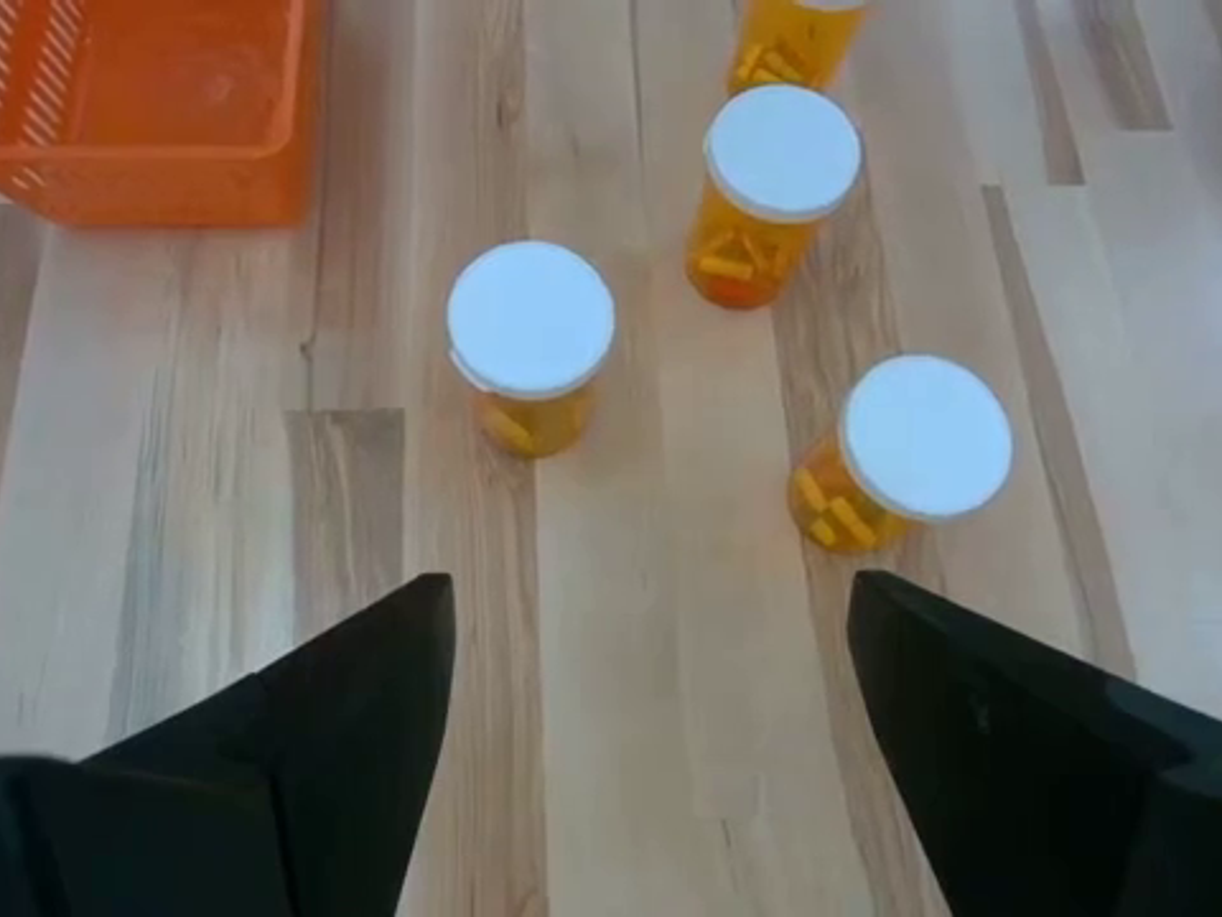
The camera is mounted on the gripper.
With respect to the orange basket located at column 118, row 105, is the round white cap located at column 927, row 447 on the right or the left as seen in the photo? Right.
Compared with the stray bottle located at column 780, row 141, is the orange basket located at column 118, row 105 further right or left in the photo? Left.
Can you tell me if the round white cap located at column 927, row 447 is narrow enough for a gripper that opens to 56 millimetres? Yes.
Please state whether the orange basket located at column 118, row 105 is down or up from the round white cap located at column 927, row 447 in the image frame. Up.
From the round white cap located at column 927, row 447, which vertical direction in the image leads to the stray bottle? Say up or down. Up.
